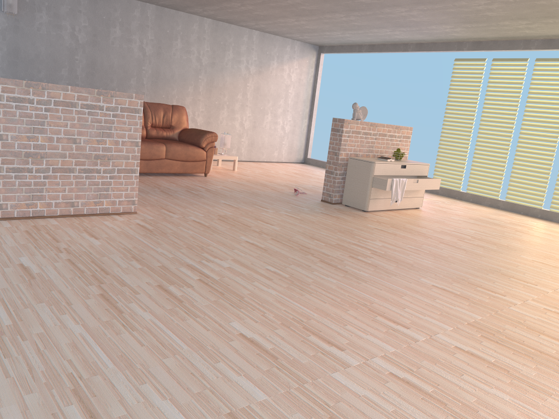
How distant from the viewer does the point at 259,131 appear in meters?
9.62

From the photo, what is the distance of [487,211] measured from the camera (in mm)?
6944

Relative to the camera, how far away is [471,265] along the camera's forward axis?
13.2ft

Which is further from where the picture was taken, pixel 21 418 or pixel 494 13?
pixel 494 13

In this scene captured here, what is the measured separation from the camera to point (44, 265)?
9.43 feet

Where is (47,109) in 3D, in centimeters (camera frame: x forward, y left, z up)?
(371, 178, 76)

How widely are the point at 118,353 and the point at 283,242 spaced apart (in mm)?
2146

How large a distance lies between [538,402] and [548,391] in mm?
141

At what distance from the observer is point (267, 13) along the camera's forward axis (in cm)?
734

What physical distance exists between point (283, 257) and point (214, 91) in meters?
5.85

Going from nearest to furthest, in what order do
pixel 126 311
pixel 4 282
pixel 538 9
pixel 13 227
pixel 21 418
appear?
pixel 21 418 → pixel 126 311 → pixel 4 282 → pixel 13 227 → pixel 538 9

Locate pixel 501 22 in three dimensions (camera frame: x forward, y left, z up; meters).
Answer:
(6.06, -2.78, 2.35)

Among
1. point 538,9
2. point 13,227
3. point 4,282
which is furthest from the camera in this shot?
point 538,9

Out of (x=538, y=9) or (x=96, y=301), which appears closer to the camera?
(x=96, y=301)

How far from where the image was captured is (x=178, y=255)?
3.36 metres

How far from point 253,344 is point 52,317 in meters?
0.94

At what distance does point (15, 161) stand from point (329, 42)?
7076 mm

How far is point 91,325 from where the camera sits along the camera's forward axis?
2.22 m

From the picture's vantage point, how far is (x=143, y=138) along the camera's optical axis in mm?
6751

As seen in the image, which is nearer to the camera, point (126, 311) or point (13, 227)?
point (126, 311)

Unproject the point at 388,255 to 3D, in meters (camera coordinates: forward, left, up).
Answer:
(4.03, -0.91, -0.38)

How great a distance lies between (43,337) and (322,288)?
1620 millimetres

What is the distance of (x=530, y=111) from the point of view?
6971mm
